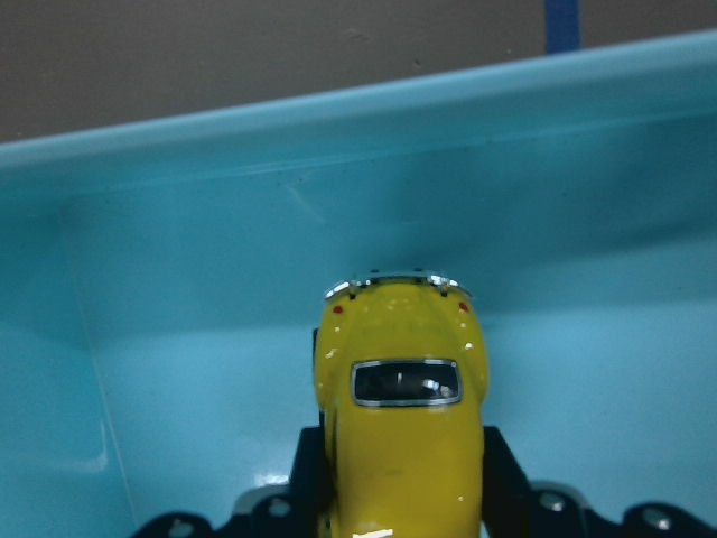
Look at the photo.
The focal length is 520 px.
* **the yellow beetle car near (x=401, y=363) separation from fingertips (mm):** 43
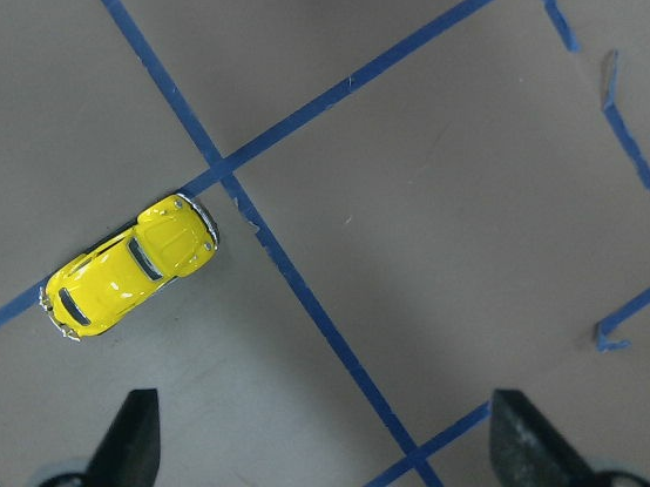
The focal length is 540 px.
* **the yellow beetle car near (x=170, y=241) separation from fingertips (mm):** 176
